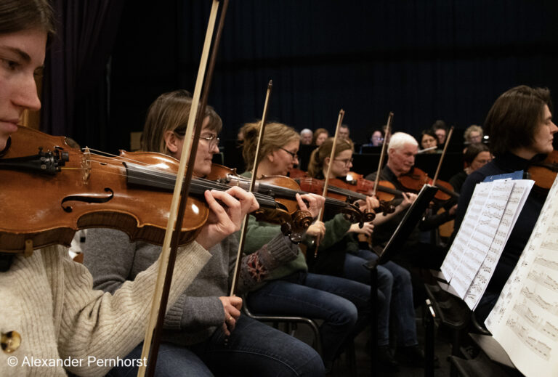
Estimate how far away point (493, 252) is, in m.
1.142
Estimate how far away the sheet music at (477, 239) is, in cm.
126.1
